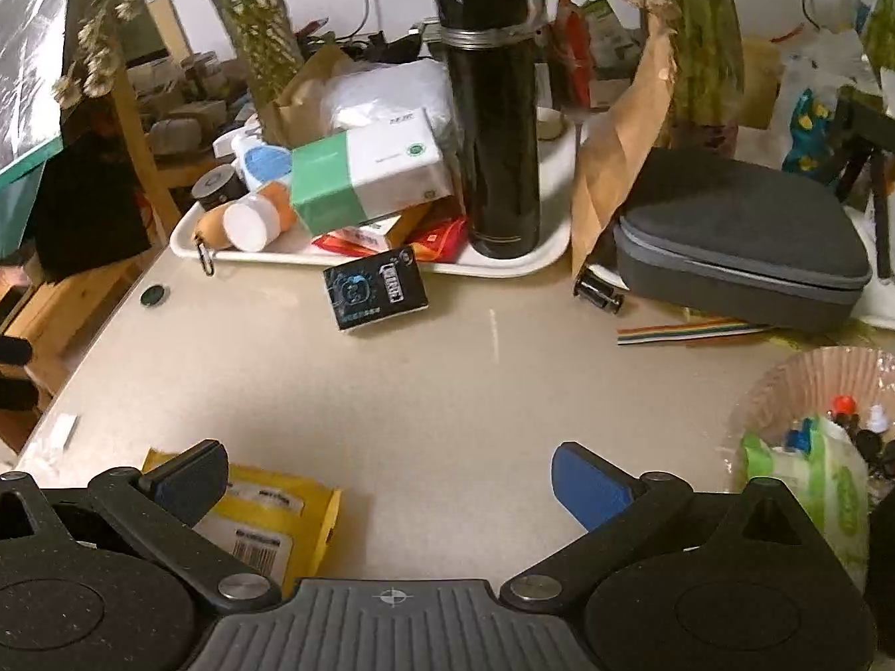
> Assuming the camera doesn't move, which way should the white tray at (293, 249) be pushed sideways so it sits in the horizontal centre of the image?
right
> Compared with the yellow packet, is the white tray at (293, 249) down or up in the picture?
up
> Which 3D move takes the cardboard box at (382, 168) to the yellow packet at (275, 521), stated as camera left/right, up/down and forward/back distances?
left 6.0cm; down 24.4cm; back 12.6cm
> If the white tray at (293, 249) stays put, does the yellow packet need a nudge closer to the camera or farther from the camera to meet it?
farther
